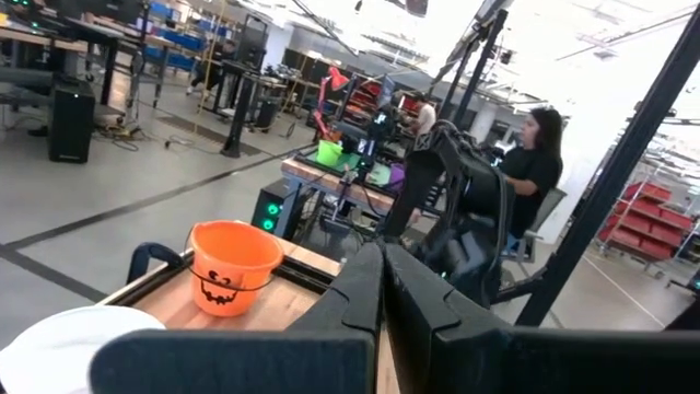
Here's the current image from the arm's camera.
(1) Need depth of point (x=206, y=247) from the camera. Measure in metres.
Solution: Somewhere near 0.671 m.
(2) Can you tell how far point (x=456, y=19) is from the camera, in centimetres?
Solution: 490.2 cm or so.
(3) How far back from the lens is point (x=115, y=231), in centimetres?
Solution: Estimated at 221.7 cm.
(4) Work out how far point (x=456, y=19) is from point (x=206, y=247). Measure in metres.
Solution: About 5.264 m, straight-line.
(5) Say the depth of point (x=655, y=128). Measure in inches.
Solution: It's 24.5 in away.
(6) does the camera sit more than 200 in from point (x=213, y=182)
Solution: nope
